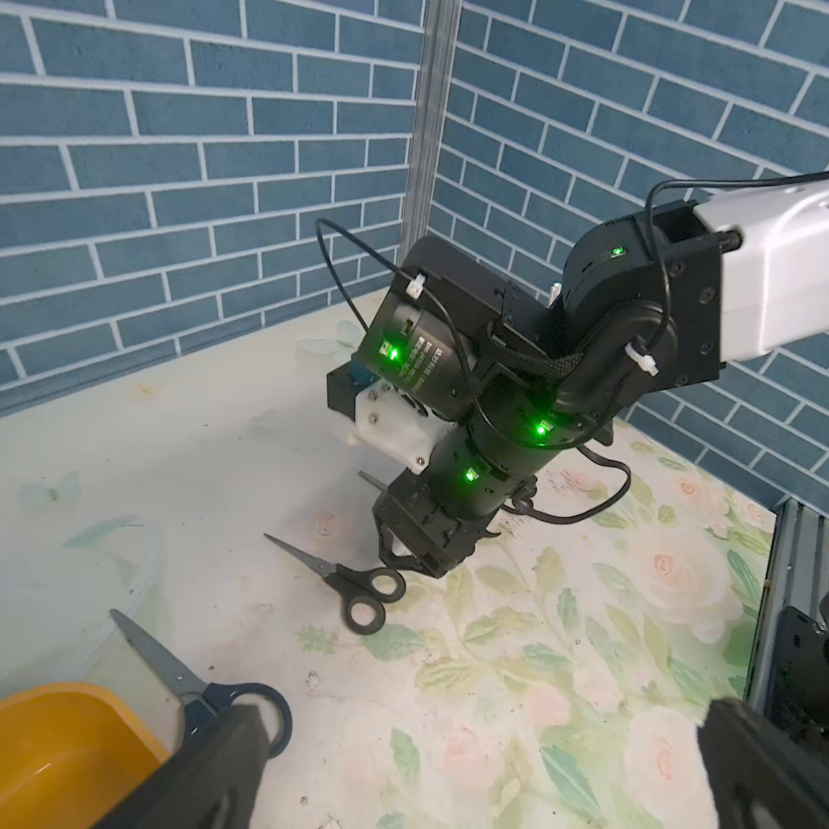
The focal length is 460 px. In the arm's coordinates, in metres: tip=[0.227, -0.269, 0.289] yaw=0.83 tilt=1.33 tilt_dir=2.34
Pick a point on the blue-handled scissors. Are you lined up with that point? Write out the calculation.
Blue-handled scissors: pixel (204, 698)
Spot straight below the gripper: below the image
Offset right in the image: about -0.131 m
Offset up in the image: about 0.096 m
Image right, in the arm's axes = (cos(yaw), sin(yaw)) = (cos(0.83), sin(0.83)) = (0.675, 0.738)
Image up, in the arm's axes = (-sin(yaw), cos(yaw)) = (-0.738, 0.675)
Move = offset right * image right + offset up * image up = -0.131 * (0.675, 0.738) + 0.096 * (-0.738, 0.675) = (-0.159, -0.032) m
Target = tip + move = (0.227, -0.269) + (-0.159, -0.032) = (0.068, -0.301) m
Length of the move = sqrt((-0.159)^2 + (-0.032)^2) = 0.162 m
Lined up (within 0.02 m)? 0.162 >= 0.02, so no
